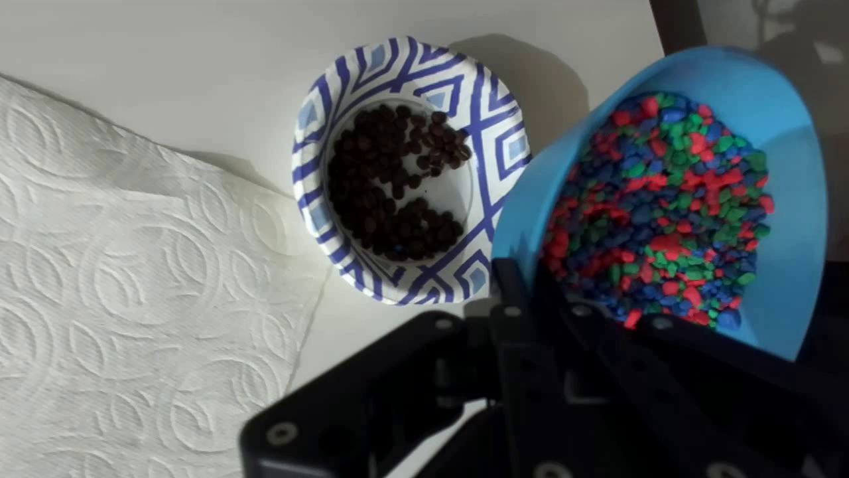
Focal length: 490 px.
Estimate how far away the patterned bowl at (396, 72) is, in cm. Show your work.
True size ~ 14.1 cm
Edges: (361, 290), (444, 48)
Size in pixels = sqrt((444 - 361)**2 + (290 - 48)**2) = 256 px
Distance from the camera = focal length * true size / size in pixels = 490 * 14.1 / 256 = 27.0 cm
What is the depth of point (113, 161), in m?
0.222
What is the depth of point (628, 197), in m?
0.218
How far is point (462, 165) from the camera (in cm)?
31.9
